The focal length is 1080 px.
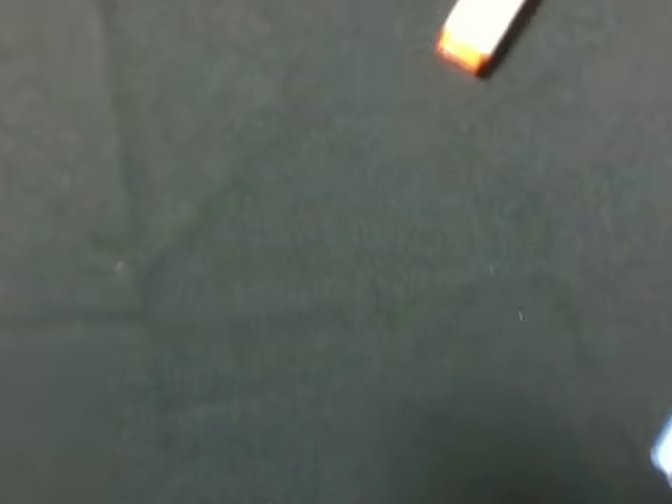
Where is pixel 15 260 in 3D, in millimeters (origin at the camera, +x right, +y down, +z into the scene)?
(-84, 2, 287)

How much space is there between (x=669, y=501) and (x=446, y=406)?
0.063 m

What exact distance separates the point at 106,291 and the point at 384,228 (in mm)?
75

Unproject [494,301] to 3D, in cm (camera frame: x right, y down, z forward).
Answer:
(4.1, 1.3, 28.1)

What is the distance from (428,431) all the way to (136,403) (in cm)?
7.8

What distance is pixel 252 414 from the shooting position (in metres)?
0.284

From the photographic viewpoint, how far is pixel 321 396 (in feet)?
0.929

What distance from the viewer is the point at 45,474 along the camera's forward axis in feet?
0.942

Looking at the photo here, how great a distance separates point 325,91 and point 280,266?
4.7 cm

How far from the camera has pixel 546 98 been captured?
0.280 m

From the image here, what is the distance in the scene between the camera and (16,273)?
28.7 centimetres

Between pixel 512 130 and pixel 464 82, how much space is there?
0.017 m

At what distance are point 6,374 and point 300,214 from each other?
0.292 feet

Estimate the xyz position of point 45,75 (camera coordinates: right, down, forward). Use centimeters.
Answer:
(-7.6, -4.6, 28.7)

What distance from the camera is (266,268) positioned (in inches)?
11.17

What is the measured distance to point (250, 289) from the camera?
284 mm

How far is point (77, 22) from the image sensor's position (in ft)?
0.940

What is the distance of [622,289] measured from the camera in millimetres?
279
